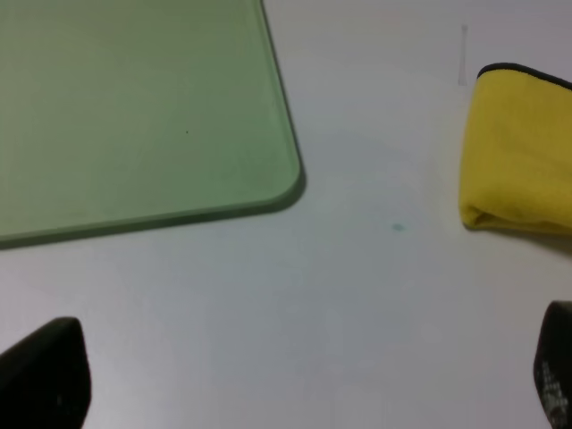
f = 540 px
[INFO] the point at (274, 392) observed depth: 354 millimetres
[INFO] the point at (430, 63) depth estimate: 520 millimetres
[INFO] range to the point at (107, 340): 371 millimetres
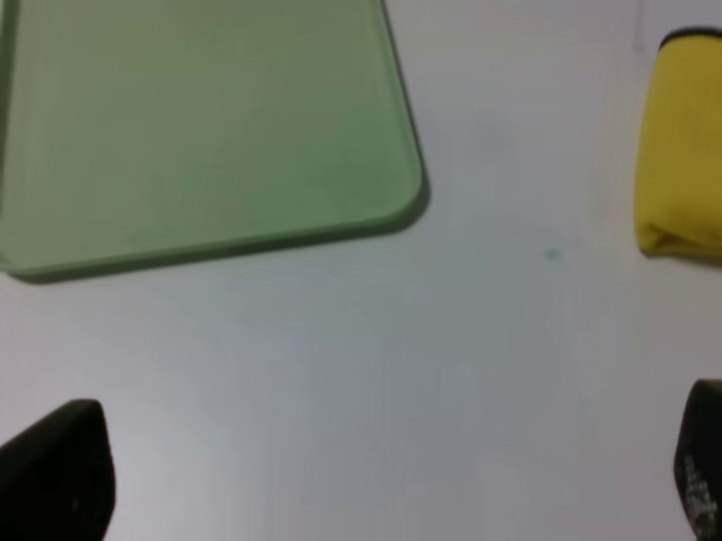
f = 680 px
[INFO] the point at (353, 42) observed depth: 493 millimetres
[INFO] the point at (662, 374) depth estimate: 369 millimetres
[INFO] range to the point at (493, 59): 484 millimetres
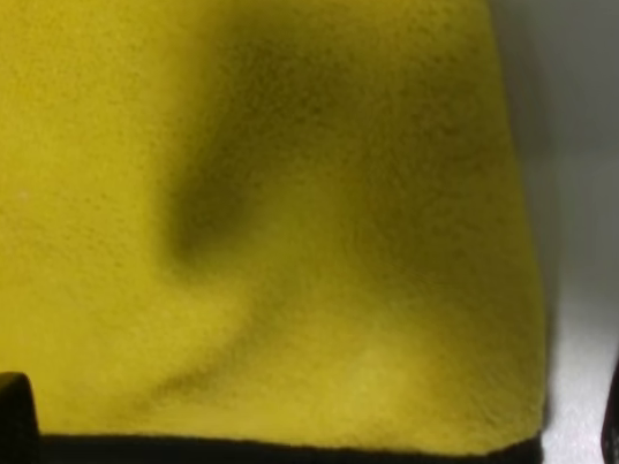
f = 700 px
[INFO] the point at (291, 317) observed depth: 127 millimetres
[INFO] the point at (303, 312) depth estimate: 126 millimetres
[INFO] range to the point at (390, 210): 115 millimetres
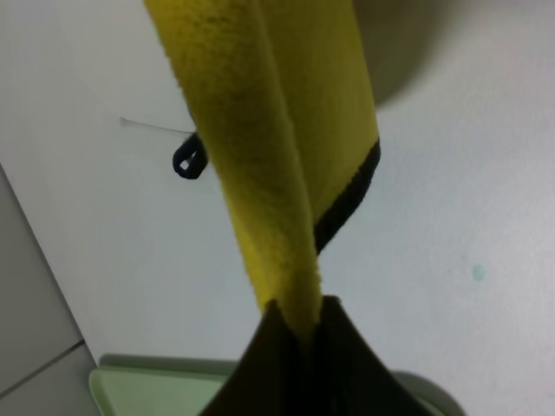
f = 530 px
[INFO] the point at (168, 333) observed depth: 470 millimetres
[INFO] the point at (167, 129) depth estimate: 364 millimetres
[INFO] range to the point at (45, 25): 395 millimetres
